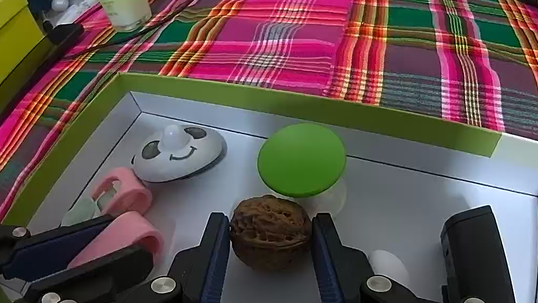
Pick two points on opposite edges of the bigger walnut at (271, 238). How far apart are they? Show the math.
Physical size ≈ 2.7 cm
Edges: (271, 195), (271, 270)
Size in pixels = 270 - 195 = 75 px
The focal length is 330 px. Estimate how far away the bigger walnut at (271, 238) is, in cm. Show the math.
Distance from the camera = focal length * physical size / size in pixels = 330 * 2.7 / 75 = 11.9 cm
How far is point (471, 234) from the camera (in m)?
0.09
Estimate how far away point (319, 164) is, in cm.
11.6
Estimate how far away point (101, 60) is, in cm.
27.4
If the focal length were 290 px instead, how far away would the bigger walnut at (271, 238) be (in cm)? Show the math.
Distance from the camera = focal length * physical size / size in pixels = 290 * 2.7 / 75 = 10.4 cm
